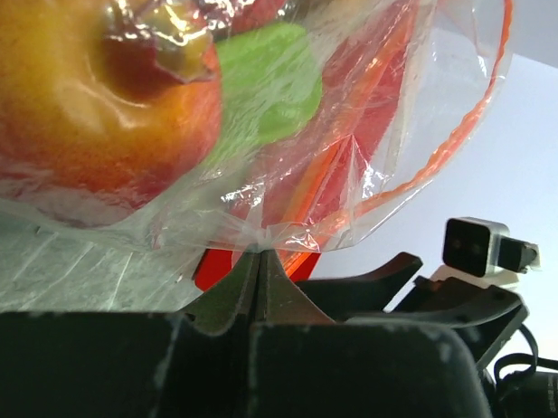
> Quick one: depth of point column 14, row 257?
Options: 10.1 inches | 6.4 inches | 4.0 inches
6.4 inches
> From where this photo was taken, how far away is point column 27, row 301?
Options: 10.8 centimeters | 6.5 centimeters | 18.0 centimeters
18.0 centimeters
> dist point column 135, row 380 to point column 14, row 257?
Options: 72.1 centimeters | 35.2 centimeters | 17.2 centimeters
17.2 centimeters
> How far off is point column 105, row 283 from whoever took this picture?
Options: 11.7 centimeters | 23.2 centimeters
23.2 centimeters
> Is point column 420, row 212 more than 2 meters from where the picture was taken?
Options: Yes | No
No
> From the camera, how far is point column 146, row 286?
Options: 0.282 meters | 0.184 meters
0.282 meters
